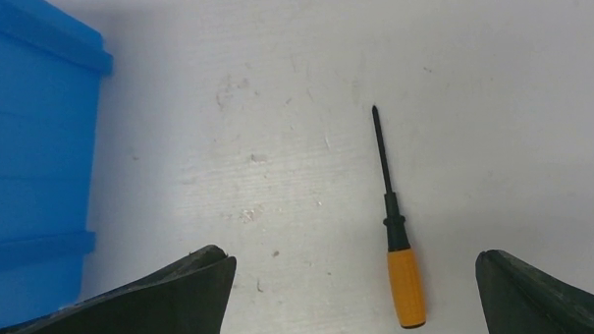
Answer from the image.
1. Find the distance between the bin at pixel 17,161 and the camera. Report lengths in centimeters.
25.4
2. Can you see if the screwdriver at pixel 397,230 is left of the fingertips?
No
3. In which lateral direction, left or right, does the bin at pixel 17,161 sit relative to the gripper?
left
4. What advance is still needed to bring the fingertips level with the screwdriver at pixel 397,230 (centimeters)?
9.9
